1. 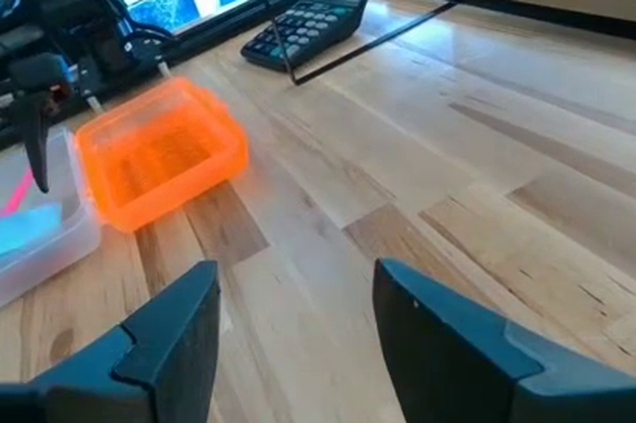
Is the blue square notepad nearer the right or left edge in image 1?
Left
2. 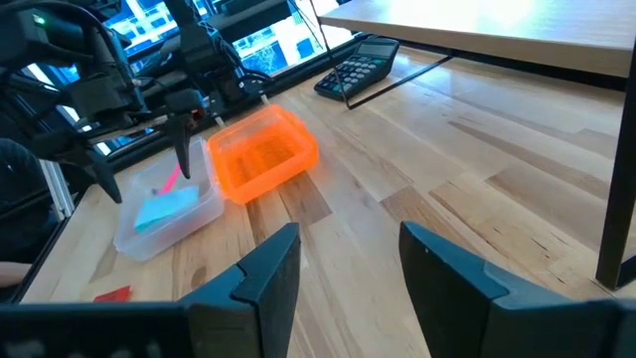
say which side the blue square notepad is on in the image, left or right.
Left
